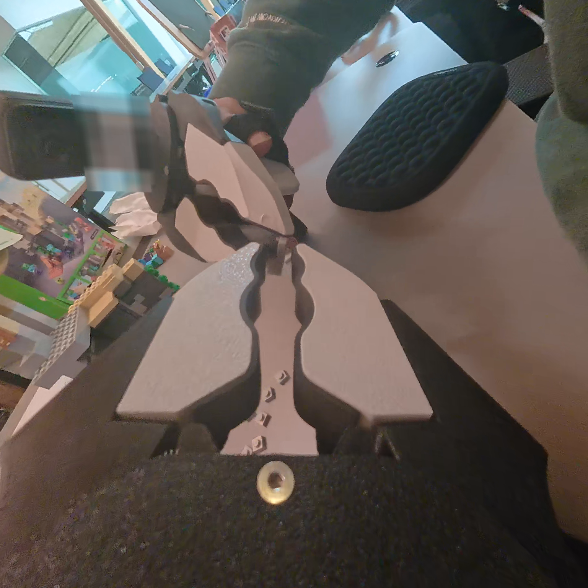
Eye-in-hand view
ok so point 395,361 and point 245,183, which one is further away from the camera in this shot point 245,183
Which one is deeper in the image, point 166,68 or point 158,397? point 166,68
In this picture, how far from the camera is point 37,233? 52.2 cm
